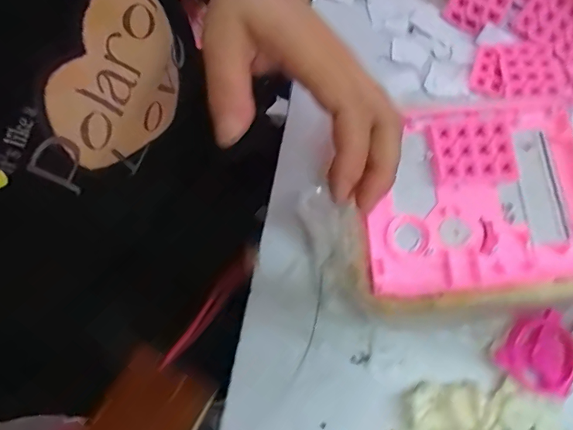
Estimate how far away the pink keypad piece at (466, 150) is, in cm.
34.1
